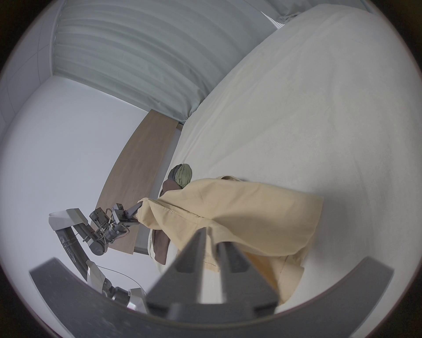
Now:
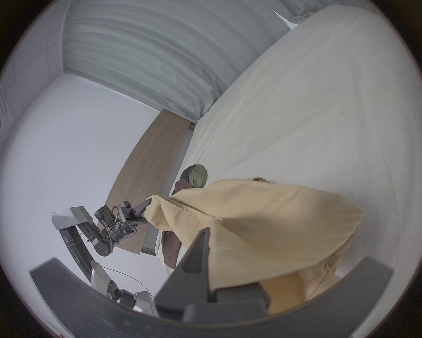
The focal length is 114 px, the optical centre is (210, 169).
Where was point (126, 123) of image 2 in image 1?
[114, 125]
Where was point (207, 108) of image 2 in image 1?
[195, 108]
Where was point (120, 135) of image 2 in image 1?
[109, 136]
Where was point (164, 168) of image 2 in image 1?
[153, 168]
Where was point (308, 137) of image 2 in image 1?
[277, 136]
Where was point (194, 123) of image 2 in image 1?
[182, 123]
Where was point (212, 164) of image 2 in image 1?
[196, 163]
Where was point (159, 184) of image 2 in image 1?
[148, 184]
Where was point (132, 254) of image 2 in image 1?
[126, 255]
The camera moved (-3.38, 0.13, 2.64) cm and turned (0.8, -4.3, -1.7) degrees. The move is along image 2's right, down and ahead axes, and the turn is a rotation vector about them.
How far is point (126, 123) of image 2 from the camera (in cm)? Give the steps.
Same point in image 1: (114, 125)
Lens distortion: too large to triangulate
Estimated depth ≈ 102.4 cm
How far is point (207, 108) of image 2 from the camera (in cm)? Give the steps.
Same point in image 1: (195, 108)
Lens distortion: too large to triangulate
Estimated depth ≈ 119.8 cm
